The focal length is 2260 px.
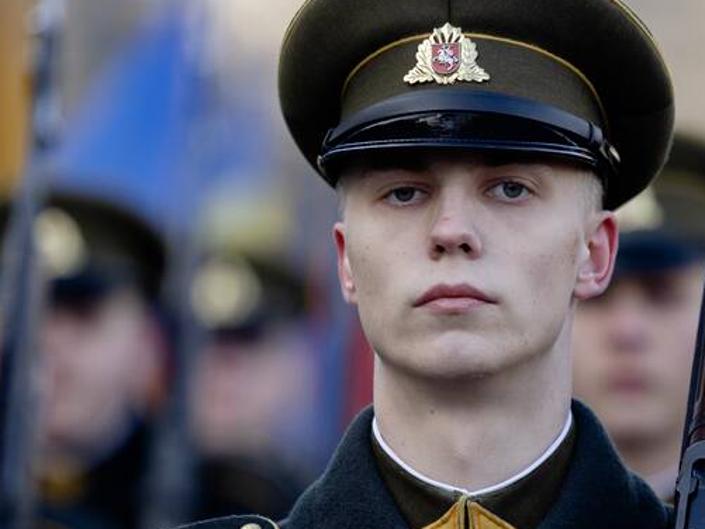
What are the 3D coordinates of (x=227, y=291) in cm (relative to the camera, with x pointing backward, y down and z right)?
(-1533, 19, -84)

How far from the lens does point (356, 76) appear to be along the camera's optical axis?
4474mm

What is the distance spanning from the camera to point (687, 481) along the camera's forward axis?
3.82 m

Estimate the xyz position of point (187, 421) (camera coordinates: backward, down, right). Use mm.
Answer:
(-11636, 806, -845)

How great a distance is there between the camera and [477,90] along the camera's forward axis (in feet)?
13.8

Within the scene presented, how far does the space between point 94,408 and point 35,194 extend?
9.42 ft

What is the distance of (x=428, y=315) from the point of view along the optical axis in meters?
3.99

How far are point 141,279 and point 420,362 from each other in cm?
649

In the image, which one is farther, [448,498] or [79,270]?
[79,270]

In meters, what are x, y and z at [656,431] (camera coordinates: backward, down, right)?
(-6.49, 0.48, 0.88)

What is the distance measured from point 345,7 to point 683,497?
1263 mm

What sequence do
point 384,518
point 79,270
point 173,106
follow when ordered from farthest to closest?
point 173,106 > point 79,270 > point 384,518

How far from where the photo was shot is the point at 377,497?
4045 mm

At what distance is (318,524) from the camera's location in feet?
13.5

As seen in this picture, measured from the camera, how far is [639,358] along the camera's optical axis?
676 cm

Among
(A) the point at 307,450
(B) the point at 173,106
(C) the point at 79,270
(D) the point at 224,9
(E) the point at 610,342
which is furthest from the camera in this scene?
(D) the point at 224,9

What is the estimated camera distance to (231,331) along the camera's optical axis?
15447 mm

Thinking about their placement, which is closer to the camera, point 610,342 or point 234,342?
point 610,342

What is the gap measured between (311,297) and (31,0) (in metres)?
13.8

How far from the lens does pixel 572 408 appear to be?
4319 mm

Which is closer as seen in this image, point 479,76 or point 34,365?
point 479,76

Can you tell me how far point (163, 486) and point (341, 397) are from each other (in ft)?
14.6

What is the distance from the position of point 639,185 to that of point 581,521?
949mm
